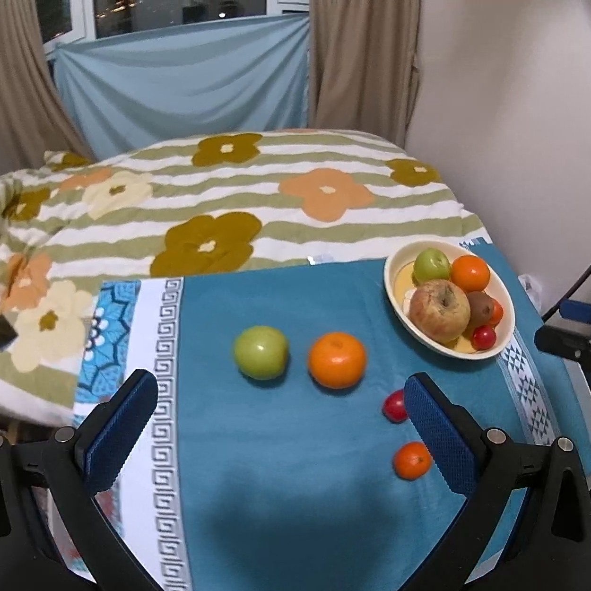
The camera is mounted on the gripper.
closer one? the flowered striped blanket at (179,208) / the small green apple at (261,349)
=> small green apple
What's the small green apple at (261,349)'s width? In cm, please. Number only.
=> 5.1
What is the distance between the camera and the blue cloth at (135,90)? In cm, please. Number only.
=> 106.1
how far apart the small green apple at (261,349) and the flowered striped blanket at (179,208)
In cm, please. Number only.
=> 67.9
